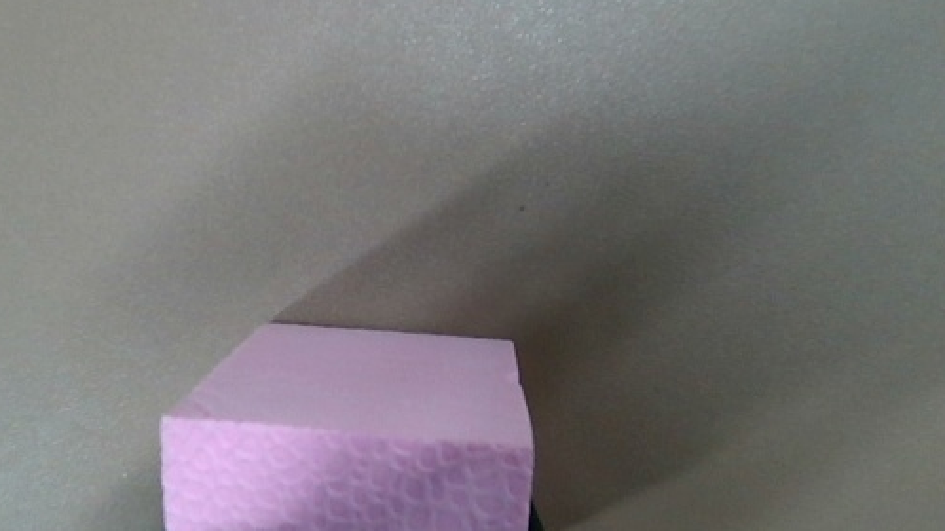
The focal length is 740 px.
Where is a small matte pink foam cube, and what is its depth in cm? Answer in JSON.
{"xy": [348, 469], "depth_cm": 11.9}
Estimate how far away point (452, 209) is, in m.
0.171
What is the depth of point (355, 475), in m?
0.120
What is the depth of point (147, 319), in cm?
18.5
